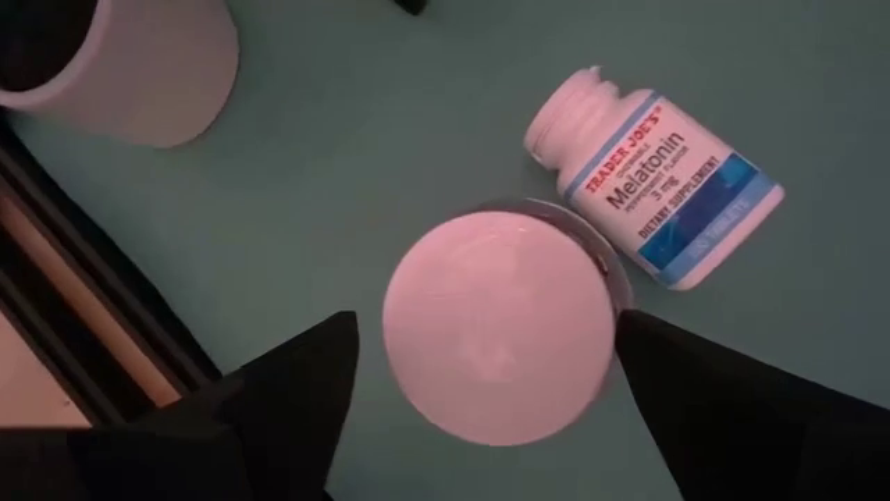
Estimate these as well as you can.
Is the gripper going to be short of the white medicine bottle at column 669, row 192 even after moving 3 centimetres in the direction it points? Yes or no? Yes
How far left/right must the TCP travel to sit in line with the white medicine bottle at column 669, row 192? 0.071 metres to the right
